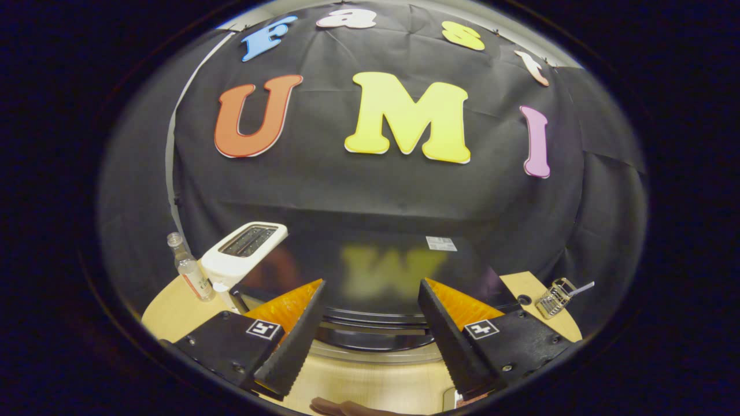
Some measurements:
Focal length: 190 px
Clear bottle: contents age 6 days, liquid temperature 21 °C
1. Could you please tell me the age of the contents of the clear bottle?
The contents of the clear bottle are 6 days old.
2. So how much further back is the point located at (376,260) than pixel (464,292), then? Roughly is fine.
6cm
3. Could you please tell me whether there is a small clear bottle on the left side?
Yes, there is a small clear bottle on the left.
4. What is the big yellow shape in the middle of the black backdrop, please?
A letter M
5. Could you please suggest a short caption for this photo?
Gripper facing colourful letters on black cloth
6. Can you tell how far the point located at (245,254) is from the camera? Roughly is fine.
25cm
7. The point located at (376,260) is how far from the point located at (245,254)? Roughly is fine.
22cm
